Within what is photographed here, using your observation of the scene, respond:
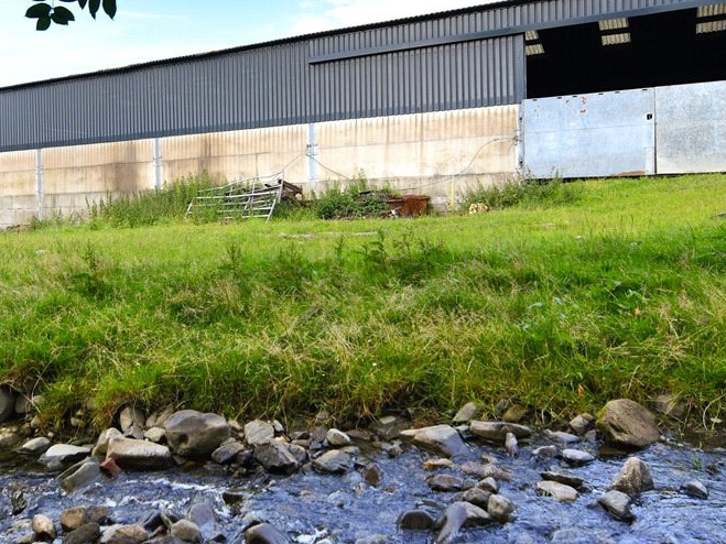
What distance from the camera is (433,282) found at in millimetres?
6777

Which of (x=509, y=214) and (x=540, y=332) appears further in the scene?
(x=509, y=214)

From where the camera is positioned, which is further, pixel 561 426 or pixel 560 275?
pixel 560 275

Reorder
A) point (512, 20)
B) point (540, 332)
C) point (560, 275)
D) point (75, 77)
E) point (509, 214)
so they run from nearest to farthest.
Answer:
point (540, 332) → point (560, 275) → point (509, 214) → point (512, 20) → point (75, 77)

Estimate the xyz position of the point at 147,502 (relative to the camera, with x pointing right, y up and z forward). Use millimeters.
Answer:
(-1230, -1288, 4103)

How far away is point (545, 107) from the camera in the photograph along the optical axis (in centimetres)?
2064

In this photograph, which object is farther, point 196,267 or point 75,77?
point 75,77

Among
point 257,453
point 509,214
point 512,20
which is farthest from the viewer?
point 512,20

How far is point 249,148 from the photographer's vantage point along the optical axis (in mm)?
23543

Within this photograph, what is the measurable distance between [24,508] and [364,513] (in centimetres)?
191

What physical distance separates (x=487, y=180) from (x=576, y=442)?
1670 centimetres

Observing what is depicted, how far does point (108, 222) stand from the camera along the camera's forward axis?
21.3 metres

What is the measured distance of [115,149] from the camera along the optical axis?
989 inches

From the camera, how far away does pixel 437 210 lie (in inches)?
834

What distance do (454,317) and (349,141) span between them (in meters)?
17.1

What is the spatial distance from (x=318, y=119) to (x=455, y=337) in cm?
1803

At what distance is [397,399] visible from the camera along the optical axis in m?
5.48

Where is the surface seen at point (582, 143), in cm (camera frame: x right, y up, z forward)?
(550, 341, 2041)

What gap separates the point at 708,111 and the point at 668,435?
16694mm

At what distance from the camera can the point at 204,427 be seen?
487 cm

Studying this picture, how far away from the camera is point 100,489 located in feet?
14.1

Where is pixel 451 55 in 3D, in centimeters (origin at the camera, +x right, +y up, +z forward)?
(236, 622, 2153)

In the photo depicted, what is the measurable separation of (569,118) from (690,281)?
1496 cm
